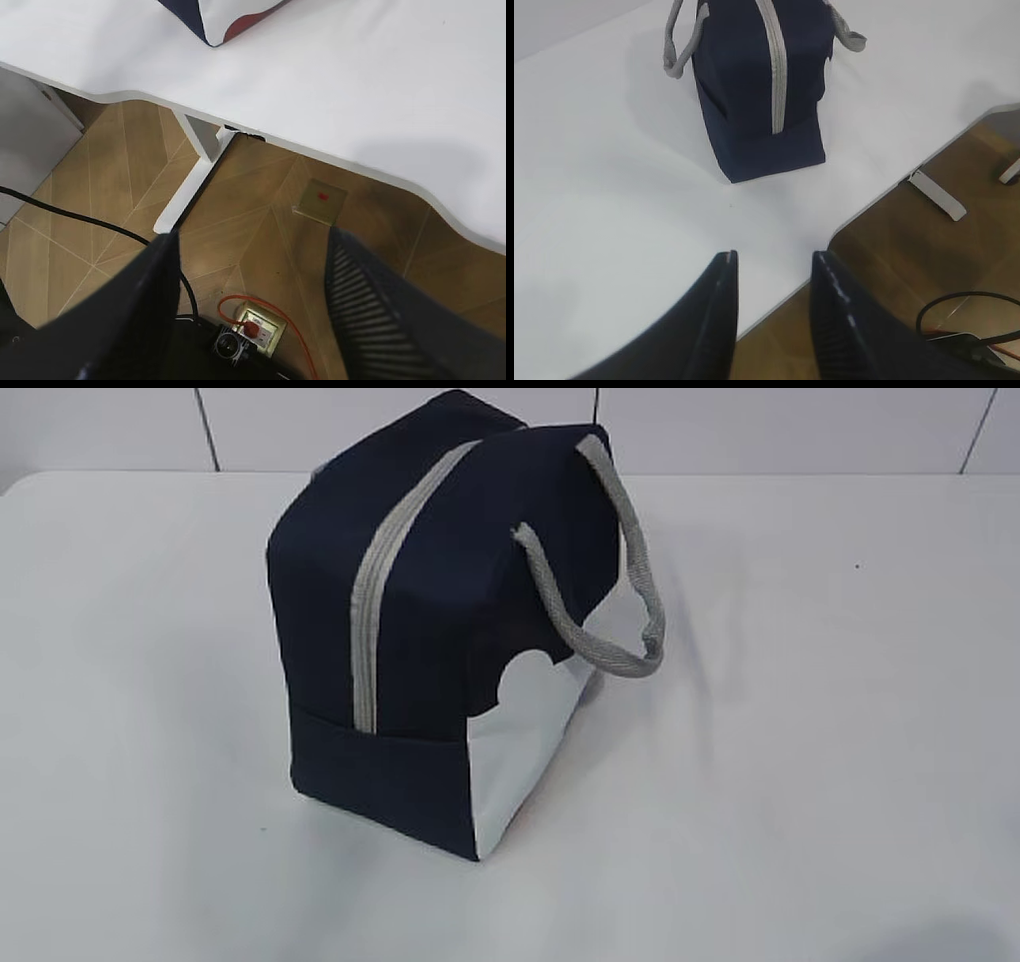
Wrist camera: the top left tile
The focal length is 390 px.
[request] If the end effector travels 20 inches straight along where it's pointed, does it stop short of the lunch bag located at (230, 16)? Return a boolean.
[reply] false
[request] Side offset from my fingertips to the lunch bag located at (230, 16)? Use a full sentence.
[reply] Taken left-right from the claw, the lunch bag located at (230, 16) is located 0.6 inches left.
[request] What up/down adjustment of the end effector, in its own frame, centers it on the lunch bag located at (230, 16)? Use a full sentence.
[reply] Seen from the wrist camera, the lunch bag located at (230, 16) sits off the gripper axis vertically, at 2.2 inches up.
